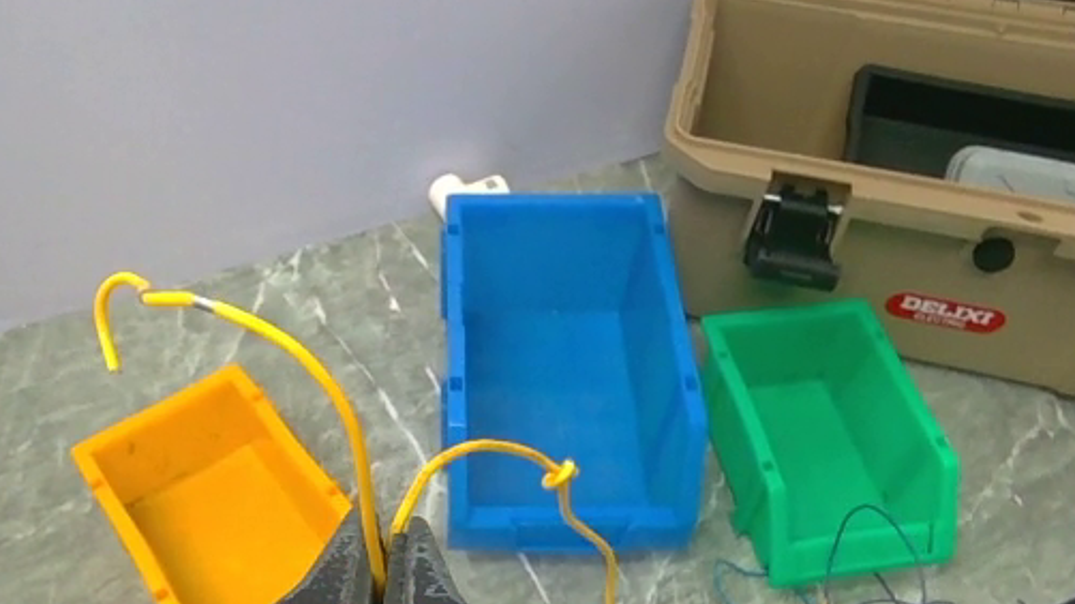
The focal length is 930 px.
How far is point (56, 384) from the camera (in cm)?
70.1
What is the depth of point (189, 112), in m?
0.666
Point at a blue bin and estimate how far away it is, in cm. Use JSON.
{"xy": [570, 348], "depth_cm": 71.4}
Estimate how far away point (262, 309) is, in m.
0.745
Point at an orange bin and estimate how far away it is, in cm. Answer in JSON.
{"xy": [223, 504], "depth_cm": 63.5}
